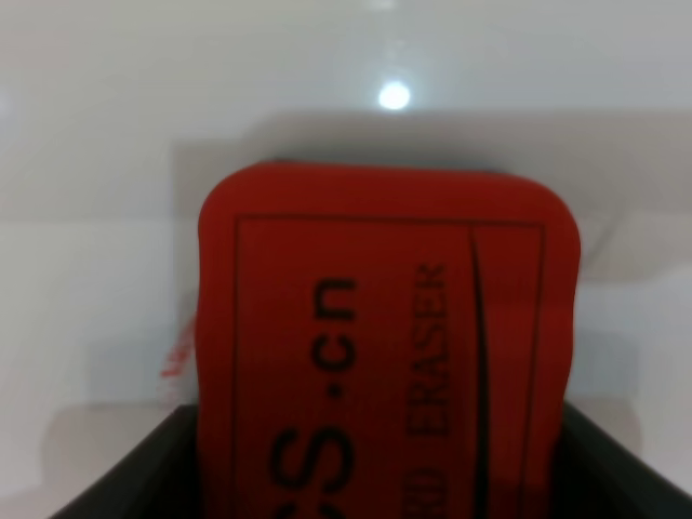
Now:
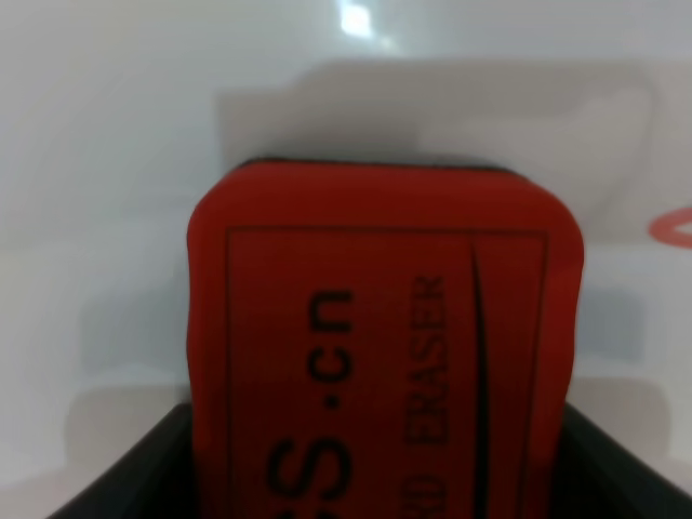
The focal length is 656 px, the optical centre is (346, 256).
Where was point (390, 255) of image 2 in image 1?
moved
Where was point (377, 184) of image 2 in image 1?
moved
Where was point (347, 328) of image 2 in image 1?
moved
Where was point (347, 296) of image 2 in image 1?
moved
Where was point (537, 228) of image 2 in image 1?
moved
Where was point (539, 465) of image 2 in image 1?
moved
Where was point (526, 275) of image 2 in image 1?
moved
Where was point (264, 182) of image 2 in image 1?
moved
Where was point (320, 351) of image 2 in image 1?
moved
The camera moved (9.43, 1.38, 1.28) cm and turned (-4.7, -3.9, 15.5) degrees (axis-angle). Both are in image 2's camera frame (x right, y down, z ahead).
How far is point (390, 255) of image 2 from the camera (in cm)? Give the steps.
Match in image 1: it moved, so can't triangulate
Depth ≈ 8.9 cm
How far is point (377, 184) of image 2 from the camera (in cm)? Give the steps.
Match in image 1: it moved, so can't triangulate
Depth ≈ 9.1 cm
